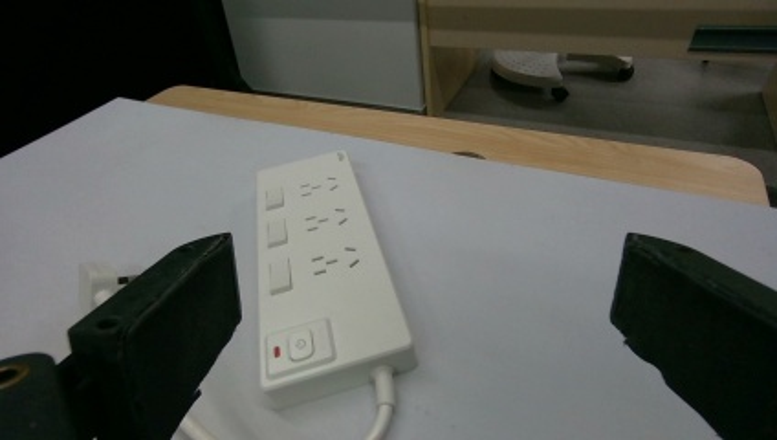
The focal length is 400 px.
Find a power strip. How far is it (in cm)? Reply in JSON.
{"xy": [319, 275], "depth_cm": 26.1}
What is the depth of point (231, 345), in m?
0.257
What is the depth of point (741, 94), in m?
1.518
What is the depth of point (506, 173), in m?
0.355
